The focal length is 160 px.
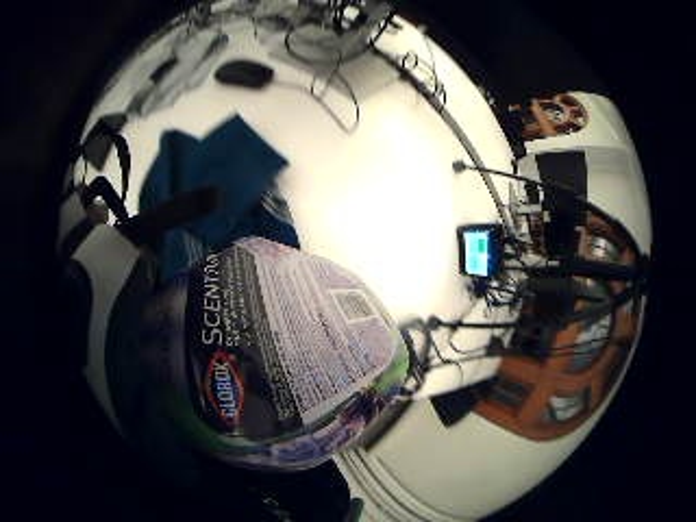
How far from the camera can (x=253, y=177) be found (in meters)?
0.16

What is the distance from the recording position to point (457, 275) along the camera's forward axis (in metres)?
0.38

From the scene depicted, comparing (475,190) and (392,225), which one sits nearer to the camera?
(392,225)

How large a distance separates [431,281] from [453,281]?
0.293ft

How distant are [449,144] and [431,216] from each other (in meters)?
0.24

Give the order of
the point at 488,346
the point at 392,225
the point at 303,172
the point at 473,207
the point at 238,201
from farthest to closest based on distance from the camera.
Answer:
the point at 488,346, the point at 473,207, the point at 392,225, the point at 303,172, the point at 238,201

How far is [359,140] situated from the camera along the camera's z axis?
249mm

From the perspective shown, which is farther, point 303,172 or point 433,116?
point 433,116

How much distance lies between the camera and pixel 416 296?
0.32 metres

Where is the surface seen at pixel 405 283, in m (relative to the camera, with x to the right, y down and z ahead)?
(0.100, 0.062, 0.302)

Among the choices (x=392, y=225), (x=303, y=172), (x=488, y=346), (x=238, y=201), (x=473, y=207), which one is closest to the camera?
(x=238, y=201)

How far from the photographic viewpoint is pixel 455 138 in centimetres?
37.3

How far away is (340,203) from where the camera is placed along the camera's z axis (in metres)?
0.24

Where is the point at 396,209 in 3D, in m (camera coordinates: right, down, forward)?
(0.079, -0.075, 0.285)

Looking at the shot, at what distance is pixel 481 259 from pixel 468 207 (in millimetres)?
158

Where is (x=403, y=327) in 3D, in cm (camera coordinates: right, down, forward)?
(9.7, 14.7, 29.3)

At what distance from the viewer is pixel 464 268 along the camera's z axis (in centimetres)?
36.5

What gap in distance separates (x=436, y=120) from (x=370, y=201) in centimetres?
34.3

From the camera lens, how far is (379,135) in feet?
0.87

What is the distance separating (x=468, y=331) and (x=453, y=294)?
222 mm

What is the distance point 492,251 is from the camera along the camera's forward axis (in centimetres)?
30.2

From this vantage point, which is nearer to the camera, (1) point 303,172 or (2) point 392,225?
(1) point 303,172

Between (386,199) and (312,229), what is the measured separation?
138mm
